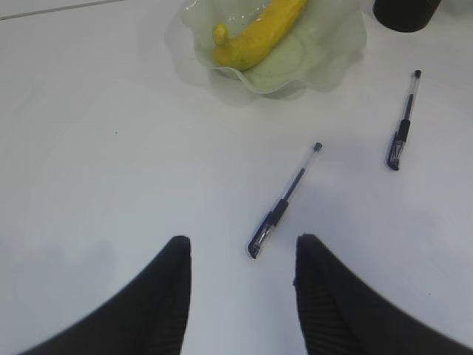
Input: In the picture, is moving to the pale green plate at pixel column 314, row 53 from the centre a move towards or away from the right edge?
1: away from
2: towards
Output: 2
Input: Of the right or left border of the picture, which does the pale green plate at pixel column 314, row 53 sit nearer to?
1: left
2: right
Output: 2
